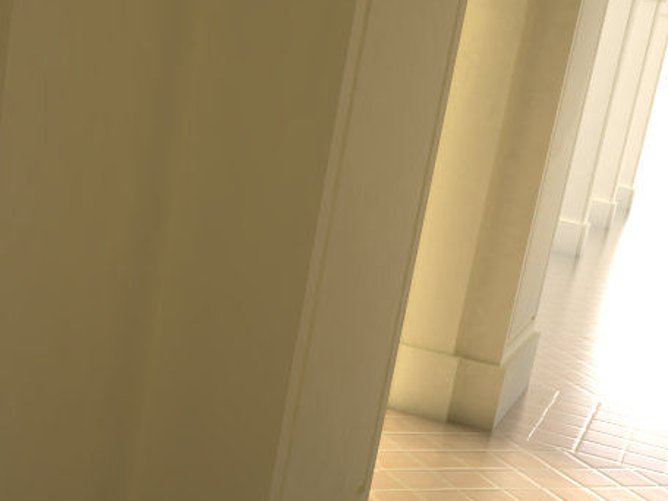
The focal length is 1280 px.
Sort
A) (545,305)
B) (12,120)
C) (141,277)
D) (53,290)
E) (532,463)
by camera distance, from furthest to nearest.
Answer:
1. (545,305)
2. (532,463)
3. (141,277)
4. (53,290)
5. (12,120)

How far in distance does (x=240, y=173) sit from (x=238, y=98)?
212 millimetres

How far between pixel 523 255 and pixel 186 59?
15.4ft

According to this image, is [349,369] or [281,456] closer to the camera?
[281,456]

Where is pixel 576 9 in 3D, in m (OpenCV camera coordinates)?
(1.46, -1.43, 7.88)

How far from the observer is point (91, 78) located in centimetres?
326

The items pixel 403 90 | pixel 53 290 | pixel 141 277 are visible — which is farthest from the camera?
pixel 403 90

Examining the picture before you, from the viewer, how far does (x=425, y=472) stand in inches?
283

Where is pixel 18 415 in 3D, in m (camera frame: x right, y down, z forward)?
(-0.80, 0.42, 3.23)

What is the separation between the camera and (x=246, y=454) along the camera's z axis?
3.91 meters

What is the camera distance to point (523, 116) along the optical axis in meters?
8.04

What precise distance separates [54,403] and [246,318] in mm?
685

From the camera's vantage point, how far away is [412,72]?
4414mm

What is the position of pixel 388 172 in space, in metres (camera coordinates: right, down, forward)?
(0.19, -0.26, 4.41)

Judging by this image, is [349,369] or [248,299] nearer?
[248,299]

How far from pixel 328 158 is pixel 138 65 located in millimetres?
599

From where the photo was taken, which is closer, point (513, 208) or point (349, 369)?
point (349, 369)

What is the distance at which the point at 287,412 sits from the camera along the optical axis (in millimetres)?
3890

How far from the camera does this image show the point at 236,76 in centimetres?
378

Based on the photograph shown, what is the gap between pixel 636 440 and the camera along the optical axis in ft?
28.4

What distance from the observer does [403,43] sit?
422 centimetres

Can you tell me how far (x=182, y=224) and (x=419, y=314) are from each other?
4521 millimetres

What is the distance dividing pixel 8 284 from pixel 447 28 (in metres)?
2.24
